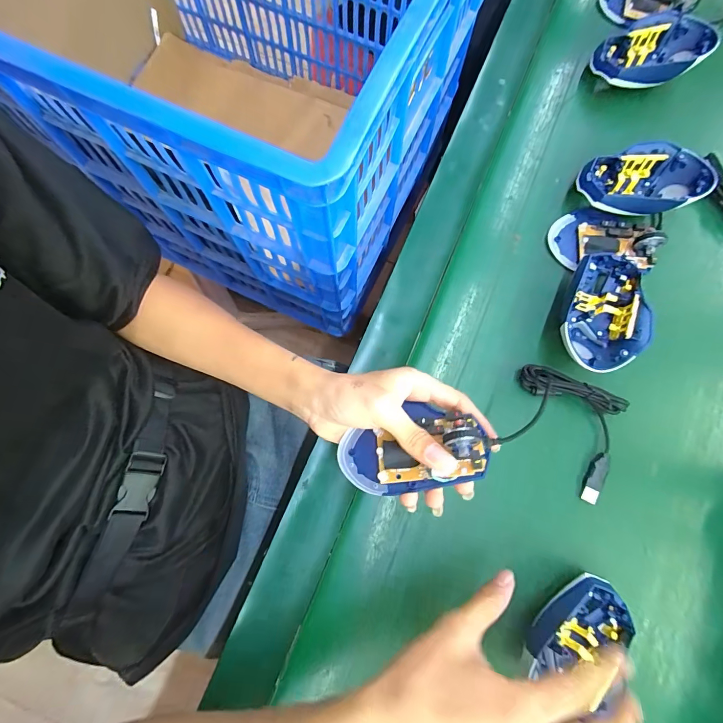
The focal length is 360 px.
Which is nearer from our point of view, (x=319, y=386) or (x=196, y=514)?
(x=319, y=386)

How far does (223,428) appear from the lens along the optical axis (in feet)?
1.241

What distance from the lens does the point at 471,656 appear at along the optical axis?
23.1cm

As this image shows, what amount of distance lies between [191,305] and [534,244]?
0.353 metres

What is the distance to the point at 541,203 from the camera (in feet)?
1.303

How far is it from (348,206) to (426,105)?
22.1cm

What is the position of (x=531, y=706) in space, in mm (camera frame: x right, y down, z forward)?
(97, 198, 208)

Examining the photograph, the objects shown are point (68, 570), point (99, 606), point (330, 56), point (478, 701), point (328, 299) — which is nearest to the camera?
point (478, 701)

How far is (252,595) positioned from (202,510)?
9.2cm

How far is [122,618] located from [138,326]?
0.881 ft

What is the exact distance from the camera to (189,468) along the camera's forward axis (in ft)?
1.122

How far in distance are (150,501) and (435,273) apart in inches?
13.64

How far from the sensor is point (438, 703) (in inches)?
8.47

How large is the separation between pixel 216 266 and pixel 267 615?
48.1cm

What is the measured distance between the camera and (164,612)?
352 mm

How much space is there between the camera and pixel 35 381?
22.2cm

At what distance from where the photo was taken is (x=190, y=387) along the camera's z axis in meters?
0.375

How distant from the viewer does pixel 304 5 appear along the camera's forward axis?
0.591m

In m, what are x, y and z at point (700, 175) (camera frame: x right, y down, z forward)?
(0.342, -0.188, 0.367)

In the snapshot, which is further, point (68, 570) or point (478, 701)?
point (68, 570)

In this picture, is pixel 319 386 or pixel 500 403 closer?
pixel 319 386

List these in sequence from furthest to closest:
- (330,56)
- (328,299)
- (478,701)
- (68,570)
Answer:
(330,56) > (328,299) > (68,570) > (478,701)

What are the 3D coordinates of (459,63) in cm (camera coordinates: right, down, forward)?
(14.3, -43.5, 53.1)
